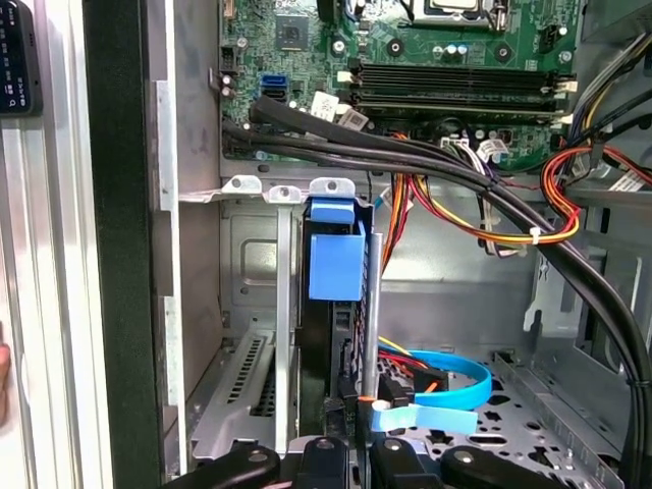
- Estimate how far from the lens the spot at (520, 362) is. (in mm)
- 322 mm
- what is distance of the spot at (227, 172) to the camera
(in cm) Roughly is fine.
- 29 cm
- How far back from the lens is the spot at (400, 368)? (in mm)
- 205 mm
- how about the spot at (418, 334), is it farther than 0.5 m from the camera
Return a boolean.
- false
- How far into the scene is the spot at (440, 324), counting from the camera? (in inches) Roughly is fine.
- 13 in
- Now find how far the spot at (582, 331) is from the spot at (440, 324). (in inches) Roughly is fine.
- 4 in
